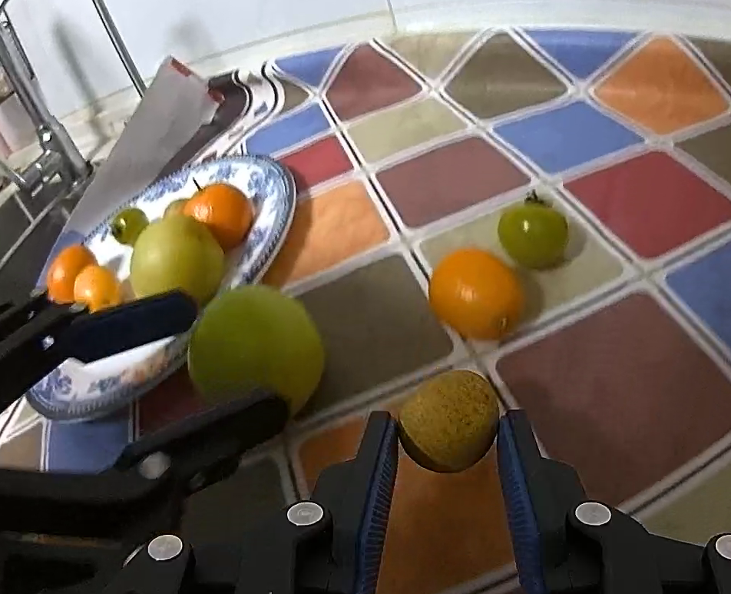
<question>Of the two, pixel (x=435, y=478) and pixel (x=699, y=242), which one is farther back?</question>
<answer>pixel (x=699, y=242)</answer>
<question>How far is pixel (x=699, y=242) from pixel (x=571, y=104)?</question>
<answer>14.3 centimeters</answer>
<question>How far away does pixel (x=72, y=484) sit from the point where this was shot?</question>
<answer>9.2 centimeters</answer>
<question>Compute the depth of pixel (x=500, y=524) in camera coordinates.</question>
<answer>12.4 centimeters</answer>
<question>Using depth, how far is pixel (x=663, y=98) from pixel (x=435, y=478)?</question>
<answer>26.0 centimeters</answer>
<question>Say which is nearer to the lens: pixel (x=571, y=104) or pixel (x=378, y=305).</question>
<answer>pixel (x=378, y=305)</answer>
